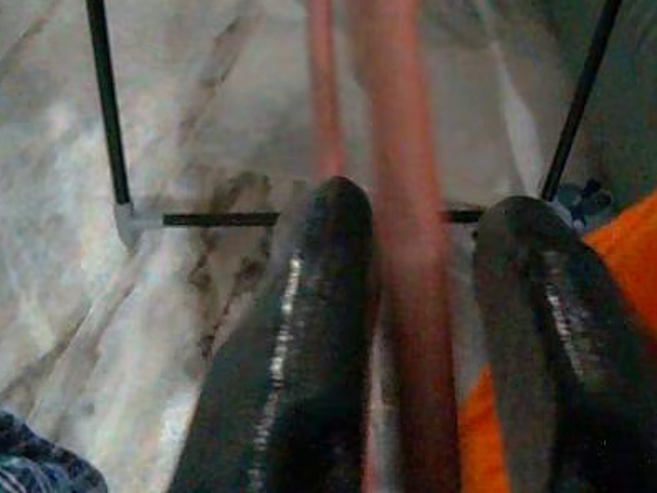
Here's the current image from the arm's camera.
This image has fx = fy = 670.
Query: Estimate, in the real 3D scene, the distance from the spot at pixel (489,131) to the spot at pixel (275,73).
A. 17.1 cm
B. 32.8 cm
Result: B. 32.8 cm
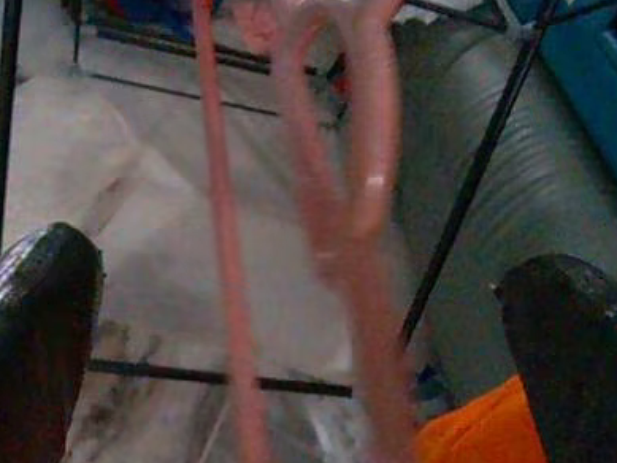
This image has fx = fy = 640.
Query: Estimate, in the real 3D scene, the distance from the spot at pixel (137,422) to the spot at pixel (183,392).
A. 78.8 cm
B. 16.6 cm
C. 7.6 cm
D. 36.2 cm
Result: C. 7.6 cm
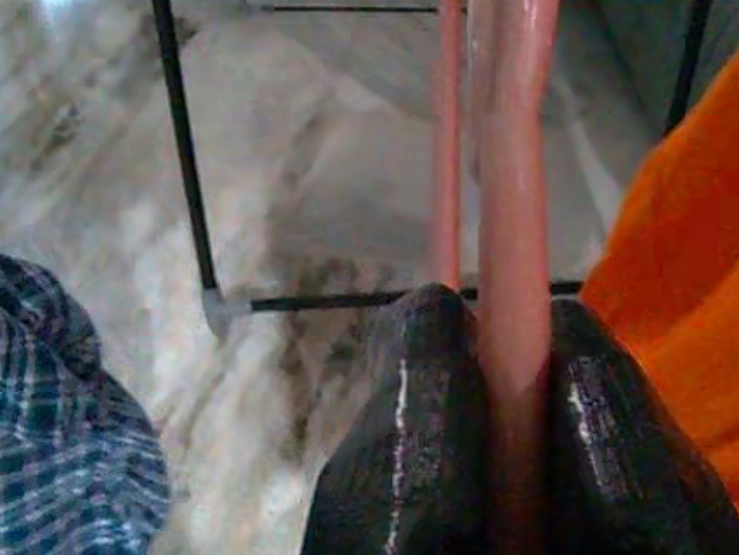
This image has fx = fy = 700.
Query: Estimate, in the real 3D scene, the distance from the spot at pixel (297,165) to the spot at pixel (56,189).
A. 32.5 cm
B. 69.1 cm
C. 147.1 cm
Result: A. 32.5 cm
